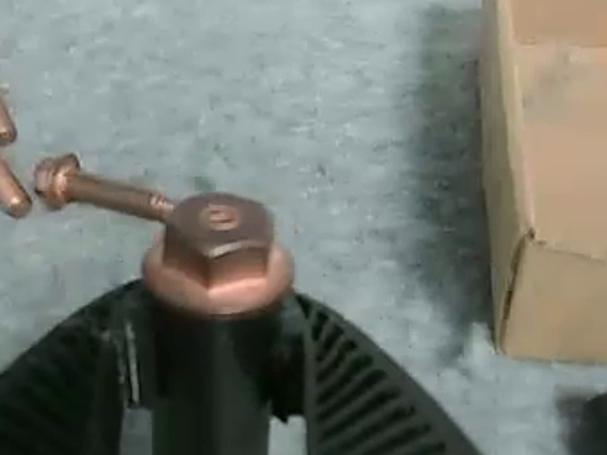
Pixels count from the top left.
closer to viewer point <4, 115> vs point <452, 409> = point <452, 409>
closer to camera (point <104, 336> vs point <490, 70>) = point <104, 336>
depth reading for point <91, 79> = 0.353 metres
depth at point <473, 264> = 0.262 metres
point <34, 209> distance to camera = 0.293 metres
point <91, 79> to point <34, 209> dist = 0.085 metres
